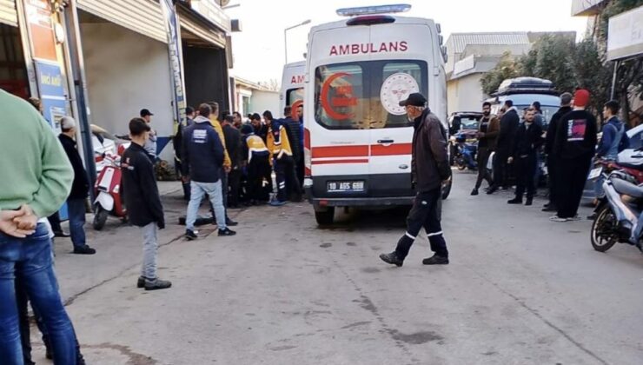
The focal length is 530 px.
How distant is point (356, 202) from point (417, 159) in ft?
6.60

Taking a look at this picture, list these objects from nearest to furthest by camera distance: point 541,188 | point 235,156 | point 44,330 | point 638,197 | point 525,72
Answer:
point 44,330, point 638,197, point 235,156, point 541,188, point 525,72

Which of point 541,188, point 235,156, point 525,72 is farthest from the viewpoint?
point 525,72

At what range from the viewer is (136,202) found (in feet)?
17.5

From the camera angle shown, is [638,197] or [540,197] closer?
[638,197]

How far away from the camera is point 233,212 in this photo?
10.6m

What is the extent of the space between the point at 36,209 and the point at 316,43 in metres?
5.98

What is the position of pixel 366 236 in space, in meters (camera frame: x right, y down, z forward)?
(0.68, 0.82, 8.02)

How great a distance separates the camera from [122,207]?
8.98 meters

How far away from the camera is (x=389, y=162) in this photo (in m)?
7.93

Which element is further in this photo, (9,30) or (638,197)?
(9,30)

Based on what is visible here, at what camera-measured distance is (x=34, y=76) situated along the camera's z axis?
8.23 m

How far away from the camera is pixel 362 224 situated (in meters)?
9.04

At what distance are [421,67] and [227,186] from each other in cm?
421

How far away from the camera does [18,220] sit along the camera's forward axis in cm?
270

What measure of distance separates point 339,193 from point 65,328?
5.29 m

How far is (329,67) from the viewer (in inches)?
321

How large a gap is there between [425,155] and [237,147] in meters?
4.86

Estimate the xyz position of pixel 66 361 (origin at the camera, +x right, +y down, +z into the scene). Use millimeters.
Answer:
(-1532, 1078, 3189)

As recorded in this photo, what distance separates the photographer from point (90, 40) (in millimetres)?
14312

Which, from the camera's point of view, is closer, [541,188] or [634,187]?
[634,187]

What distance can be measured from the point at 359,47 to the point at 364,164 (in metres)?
1.78

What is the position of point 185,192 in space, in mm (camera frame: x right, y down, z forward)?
(-2883, 212, 11258)
